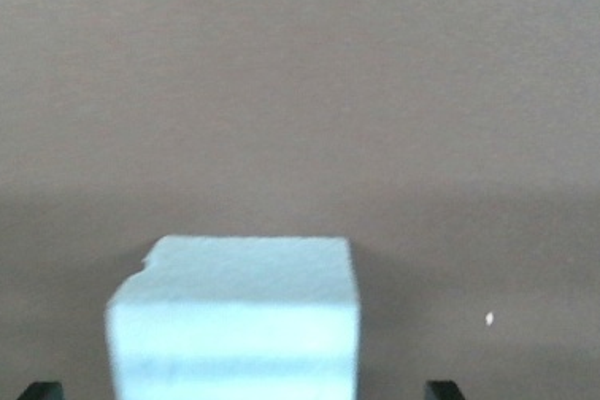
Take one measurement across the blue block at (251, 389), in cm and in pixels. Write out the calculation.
True size ≈ 6.1 cm
Edge pixels: (116, 388), (354, 390)
Apparent size = √((354 - 116)² + (390 - 388)²) = 238 px
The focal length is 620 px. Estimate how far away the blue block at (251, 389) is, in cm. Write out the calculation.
Distance = focal length × true size / apparent size = 620 × 6.1 / 238 = 15.9 cm
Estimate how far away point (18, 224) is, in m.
0.193
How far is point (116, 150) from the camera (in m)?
0.188
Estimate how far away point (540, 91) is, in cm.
18.2
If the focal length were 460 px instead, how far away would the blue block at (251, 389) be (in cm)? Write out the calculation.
Distance = focal length × true size / apparent size = 460 × 6.1 / 238 = 11.8 cm
